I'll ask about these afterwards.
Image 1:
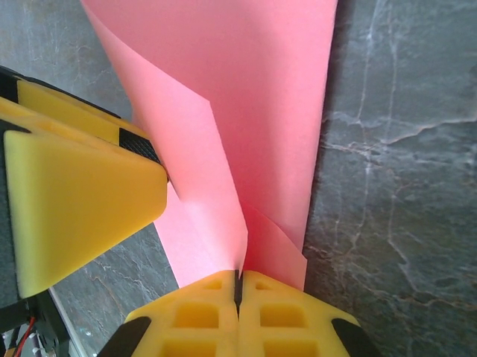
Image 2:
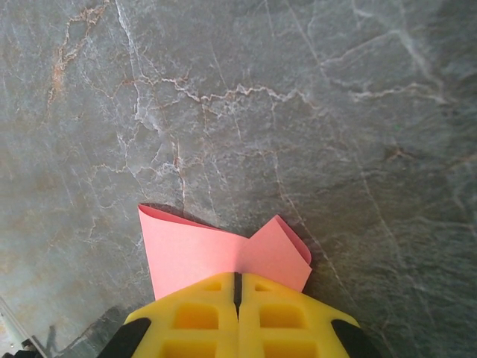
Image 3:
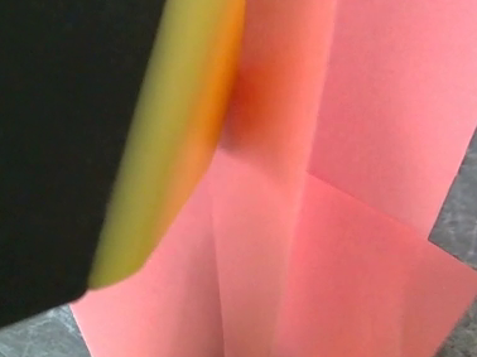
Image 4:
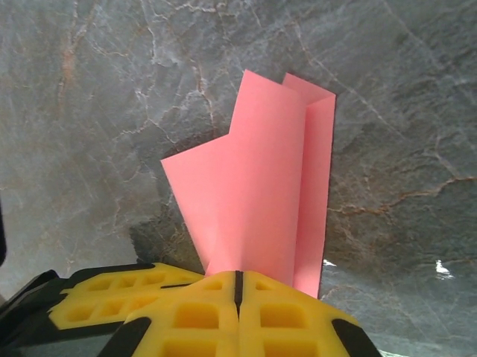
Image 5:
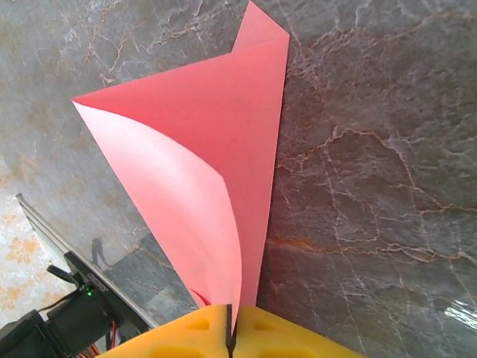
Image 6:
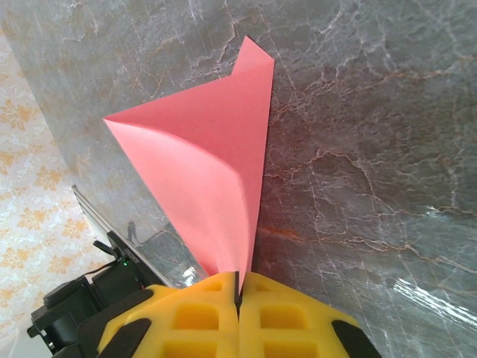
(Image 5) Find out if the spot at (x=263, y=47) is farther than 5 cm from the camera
Yes.
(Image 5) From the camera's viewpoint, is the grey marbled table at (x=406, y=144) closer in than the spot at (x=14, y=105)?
Yes.
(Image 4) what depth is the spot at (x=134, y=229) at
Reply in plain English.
About 15.5 cm.
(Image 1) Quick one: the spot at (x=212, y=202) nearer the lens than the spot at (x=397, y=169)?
No.
